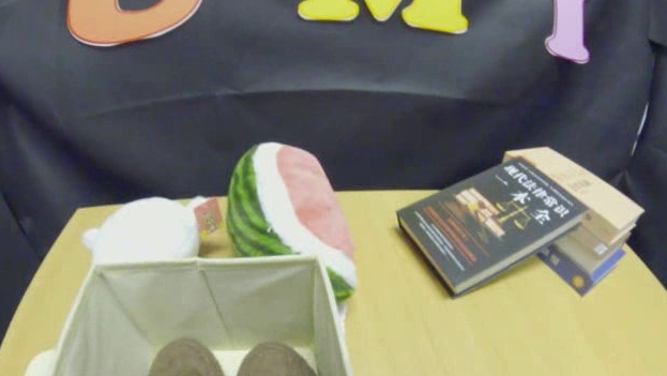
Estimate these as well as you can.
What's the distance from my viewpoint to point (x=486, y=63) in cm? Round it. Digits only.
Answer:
68
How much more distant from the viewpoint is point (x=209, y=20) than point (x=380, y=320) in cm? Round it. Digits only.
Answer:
16
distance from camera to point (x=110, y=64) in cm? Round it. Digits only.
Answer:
54
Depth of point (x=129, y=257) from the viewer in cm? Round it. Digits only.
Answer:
34
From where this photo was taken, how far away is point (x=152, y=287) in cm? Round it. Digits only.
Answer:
25
